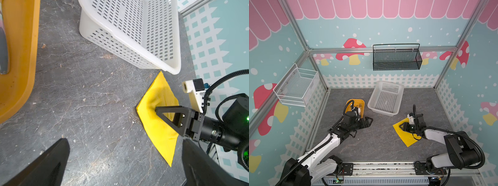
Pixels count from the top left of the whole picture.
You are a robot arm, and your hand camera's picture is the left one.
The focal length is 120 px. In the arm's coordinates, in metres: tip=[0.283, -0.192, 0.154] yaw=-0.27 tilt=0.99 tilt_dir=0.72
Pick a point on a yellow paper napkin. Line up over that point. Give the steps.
Yellow paper napkin: pixel (159, 133)
Where the gripper would land: (68, 132)
Error right in the picture ≈ 0.260 m
Error up in the picture ≈ -0.021 m
Picture right, in the arm's axes = (cos(yaw), sin(yaw)) = (cos(-0.27), sin(-0.27)) = (0.964, -0.267)
Picture up, in the arm's axes = (-sin(yaw), cos(yaw)) = (0.267, 0.964)
Move = error right × picture right + error up × picture up = 0.260 × (0.964, -0.267) + (-0.021) × (0.267, 0.964) = (0.245, -0.090) m
Goal = tip + move = (0.283, -0.192) + (0.245, -0.090) = (0.528, -0.282) m
Length of the move = √(0.245² + (-0.090)²) = 0.261 m
Already lined up (within 0.02 m)? 0.261 ≥ 0.02, so no
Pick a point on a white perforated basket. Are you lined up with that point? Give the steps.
White perforated basket: pixel (127, 37)
Where the gripper would land: (68, 132)
Error right in the picture ≈ 0.039 m
Error up in the picture ≈ 0.133 m
Picture right, in the arm's axes = (cos(yaw), sin(yaw)) = (cos(-0.27), sin(-0.27)) = (0.964, -0.267)
Picture up, in the arm's axes = (-sin(yaw), cos(yaw)) = (0.267, 0.964)
Move = error right × picture right + error up × picture up = 0.039 × (0.964, -0.267) + 0.133 × (0.267, 0.964) = (0.073, 0.118) m
Goal = tip + move = (0.283, -0.192) + (0.073, 0.118) = (0.356, -0.074) m
Length of the move = √(0.073² + 0.118²) = 0.139 m
Lined up (within 0.02 m)? 0.139 ≥ 0.02, so no
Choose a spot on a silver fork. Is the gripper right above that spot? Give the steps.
Silver fork: pixel (1, 31)
Where the gripper would land: (68, 132)
Error right in the picture ≈ -0.108 m
Error up in the picture ≈ 0.133 m
Picture right, in the arm's axes = (cos(yaw), sin(yaw)) = (cos(-0.27), sin(-0.27)) = (0.964, -0.267)
Picture up, in the arm's axes = (-sin(yaw), cos(yaw)) = (0.267, 0.964)
Move = error right × picture right + error up × picture up = -0.108 × (0.964, -0.267) + 0.133 × (0.267, 0.964) = (-0.069, 0.157) m
Goal = tip + move = (0.283, -0.192) + (-0.069, 0.157) = (0.214, -0.035) m
Length of the move = √((-0.069)² + 0.157²) = 0.171 m
Lined up (within 0.02 m)? 0.171 ≥ 0.02, so no
